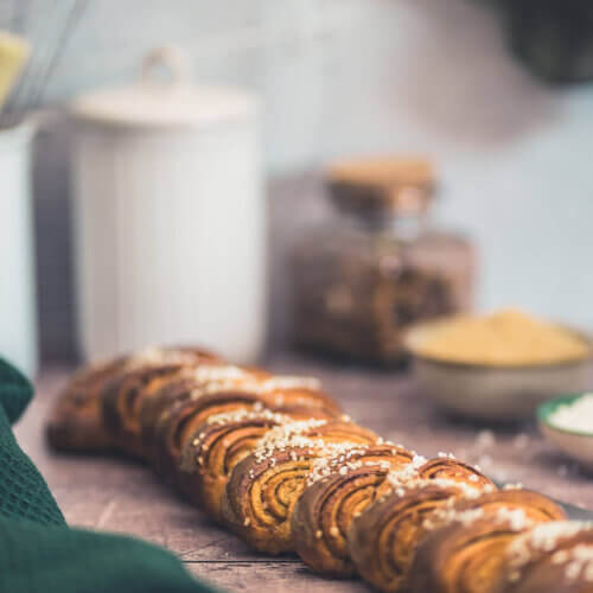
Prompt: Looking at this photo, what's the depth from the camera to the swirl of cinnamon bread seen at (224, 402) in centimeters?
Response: 88.3 cm.

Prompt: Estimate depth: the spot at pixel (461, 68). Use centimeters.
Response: 116.9 cm.

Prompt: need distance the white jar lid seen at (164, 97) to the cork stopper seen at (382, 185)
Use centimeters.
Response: 14.3 cm.

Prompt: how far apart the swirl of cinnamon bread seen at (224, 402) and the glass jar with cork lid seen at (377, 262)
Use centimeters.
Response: 22.8 cm.

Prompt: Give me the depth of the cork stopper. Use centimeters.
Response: 107.0 cm.

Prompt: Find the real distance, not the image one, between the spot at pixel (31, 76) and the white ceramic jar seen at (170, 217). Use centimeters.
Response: 14.4 cm.

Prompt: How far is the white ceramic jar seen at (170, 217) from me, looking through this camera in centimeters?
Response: 105.3 cm.

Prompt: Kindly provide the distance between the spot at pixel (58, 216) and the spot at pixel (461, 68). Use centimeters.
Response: 28.6 cm.

